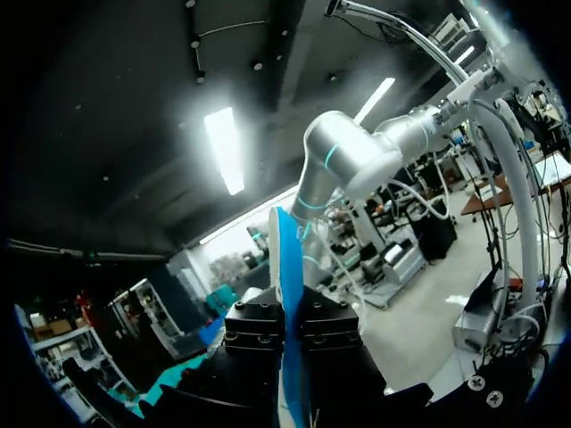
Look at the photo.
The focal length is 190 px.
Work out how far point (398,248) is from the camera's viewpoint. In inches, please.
Close to 66.7 in.

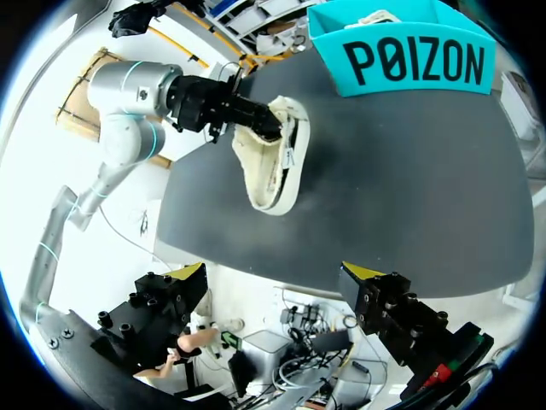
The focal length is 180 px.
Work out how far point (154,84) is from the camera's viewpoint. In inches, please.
Close to 6.8 in.

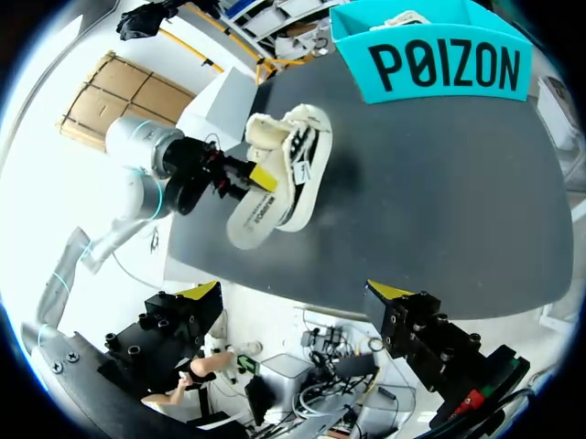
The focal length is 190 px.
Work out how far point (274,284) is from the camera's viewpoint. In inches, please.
Close to 13.3 in.

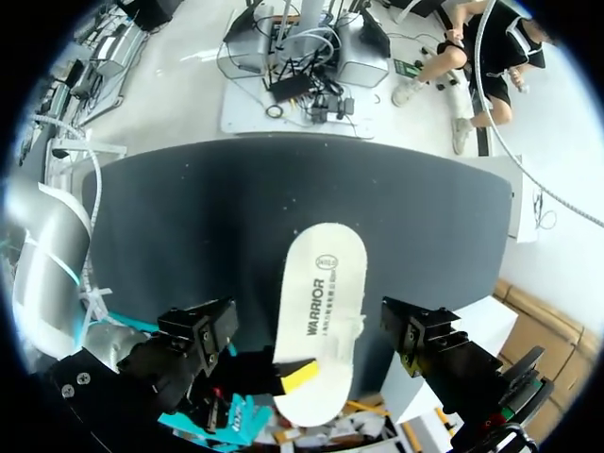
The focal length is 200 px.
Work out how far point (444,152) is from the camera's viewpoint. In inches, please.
Close to 43.5 in.

